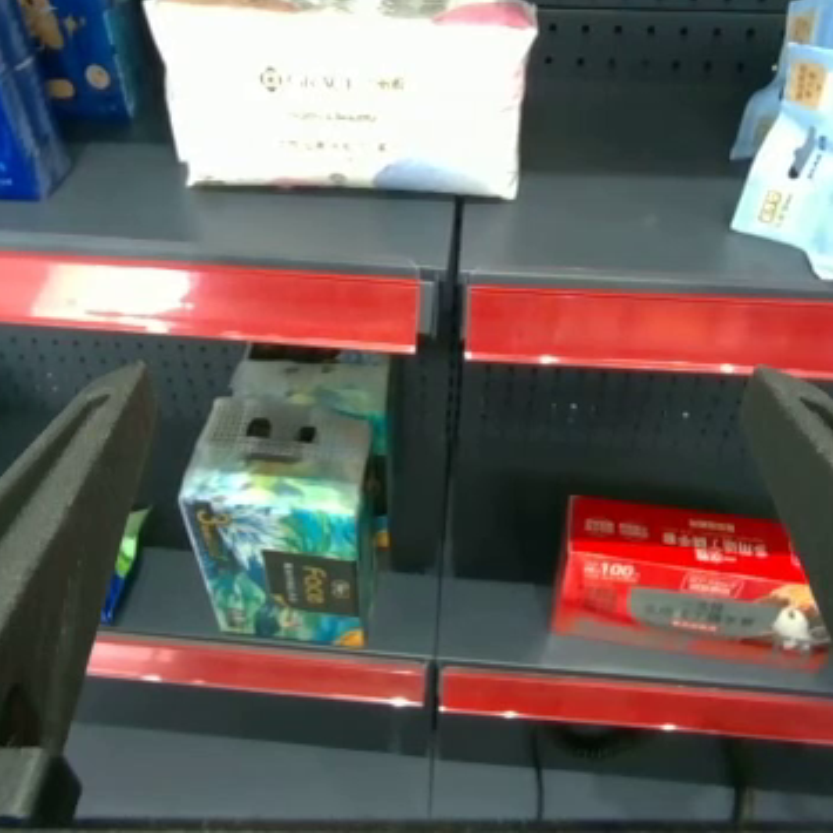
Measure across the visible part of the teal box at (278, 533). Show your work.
Physical size ≈ 20.3 cm
Opposite edges: (278, 402), (278, 637)
Size in the image = 637 − 402 = 235 px
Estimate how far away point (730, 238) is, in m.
0.43
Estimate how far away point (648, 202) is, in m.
0.47
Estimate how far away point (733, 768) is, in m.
0.94
